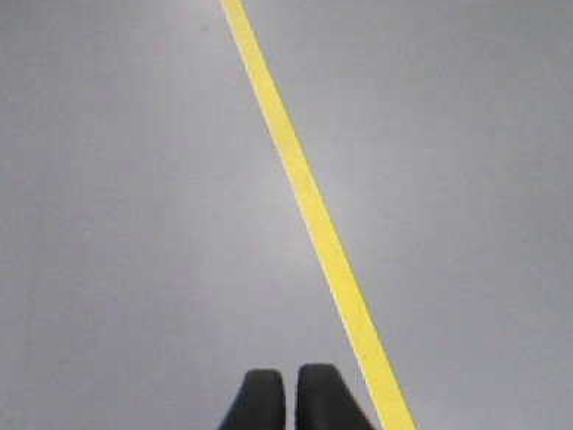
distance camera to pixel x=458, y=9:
6.6 feet
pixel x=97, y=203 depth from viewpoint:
4.6 feet
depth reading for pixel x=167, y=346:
4.1 feet
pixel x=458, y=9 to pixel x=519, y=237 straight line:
2.6 feet
